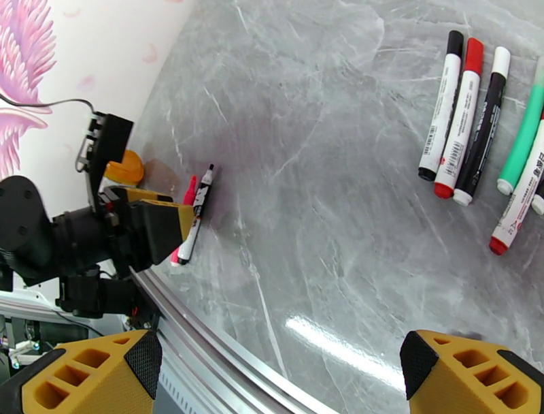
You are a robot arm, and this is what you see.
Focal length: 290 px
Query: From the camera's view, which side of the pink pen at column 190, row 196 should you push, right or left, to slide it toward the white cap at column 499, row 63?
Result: Left.
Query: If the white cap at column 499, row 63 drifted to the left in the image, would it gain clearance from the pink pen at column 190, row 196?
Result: No.
